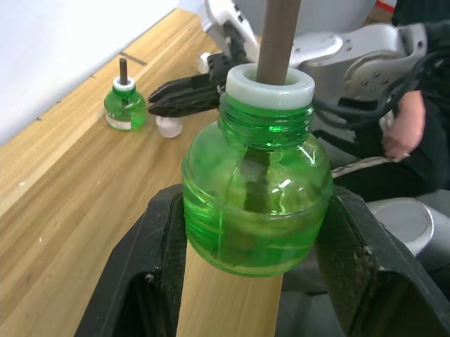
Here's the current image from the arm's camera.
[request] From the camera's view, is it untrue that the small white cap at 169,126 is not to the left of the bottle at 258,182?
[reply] yes
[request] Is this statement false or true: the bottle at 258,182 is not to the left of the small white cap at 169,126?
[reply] true
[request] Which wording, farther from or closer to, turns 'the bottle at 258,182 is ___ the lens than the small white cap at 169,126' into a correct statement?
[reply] closer to
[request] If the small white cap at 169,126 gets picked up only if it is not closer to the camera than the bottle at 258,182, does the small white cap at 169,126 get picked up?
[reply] yes
